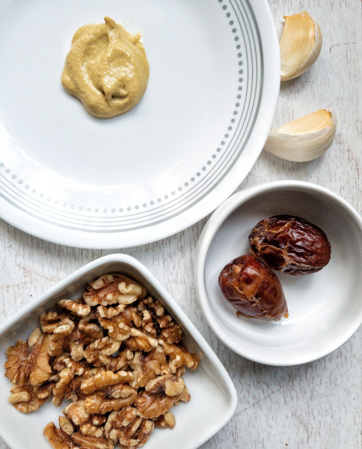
measured distance the walnut half at 159,395 to the garlic clove at 303,137: 0.144 meters
depth to the spot at 176,224: 0.215 meters
the medjool date at 290,244 camera depth: 0.207 meters
the garlic clove at 303,137 range from camera: 0.218 meters
the walnut half at 159,395 observed depth: 0.206 meters
